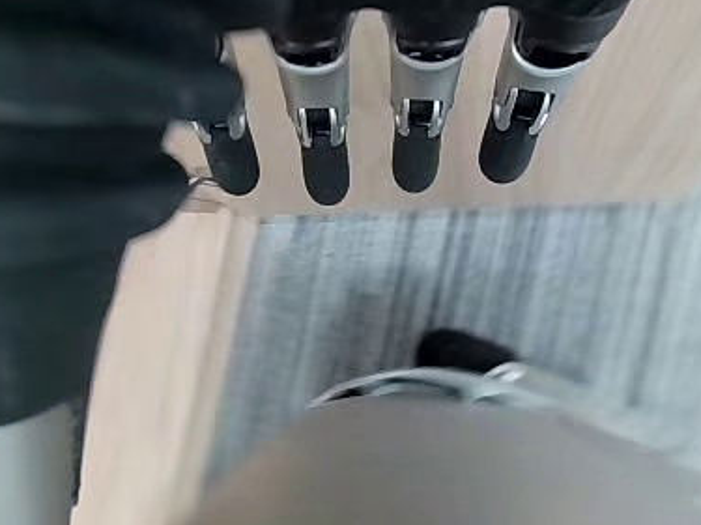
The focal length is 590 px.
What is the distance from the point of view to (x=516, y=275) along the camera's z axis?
2.034ft

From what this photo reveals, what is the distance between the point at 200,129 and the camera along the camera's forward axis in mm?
154

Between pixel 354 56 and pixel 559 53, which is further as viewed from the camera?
pixel 354 56

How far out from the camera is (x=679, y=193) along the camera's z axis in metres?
0.51

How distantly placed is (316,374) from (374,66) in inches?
15.09

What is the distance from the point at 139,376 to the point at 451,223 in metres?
0.37

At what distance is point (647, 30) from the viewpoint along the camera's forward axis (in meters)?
0.29

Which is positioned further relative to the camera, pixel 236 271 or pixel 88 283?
pixel 236 271

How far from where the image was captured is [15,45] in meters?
0.04

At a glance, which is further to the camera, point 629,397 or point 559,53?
point 629,397

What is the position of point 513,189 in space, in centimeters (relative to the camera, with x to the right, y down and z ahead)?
(14.3, -6.3, 54.4)

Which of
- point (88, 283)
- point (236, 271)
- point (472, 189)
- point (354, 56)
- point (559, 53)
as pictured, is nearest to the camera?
point (88, 283)

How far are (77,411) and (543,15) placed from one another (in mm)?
89

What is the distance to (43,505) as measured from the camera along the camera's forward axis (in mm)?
67

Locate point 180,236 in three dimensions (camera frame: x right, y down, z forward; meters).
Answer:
(-0.177, -0.027, 0.605)

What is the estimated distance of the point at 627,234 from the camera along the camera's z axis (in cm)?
60.8

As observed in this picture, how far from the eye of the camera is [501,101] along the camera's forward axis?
0.15 metres

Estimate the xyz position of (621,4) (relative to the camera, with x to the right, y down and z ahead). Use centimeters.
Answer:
(4.1, -3.9, 9.8)

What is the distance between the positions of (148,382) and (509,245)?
0.40m

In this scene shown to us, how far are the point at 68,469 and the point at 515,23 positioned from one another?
105mm

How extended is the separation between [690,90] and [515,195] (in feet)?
0.70

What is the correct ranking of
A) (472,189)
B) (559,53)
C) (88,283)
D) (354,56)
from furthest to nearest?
(472,189) → (354,56) → (559,53) → (88,283)

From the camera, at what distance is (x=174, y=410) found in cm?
59.3
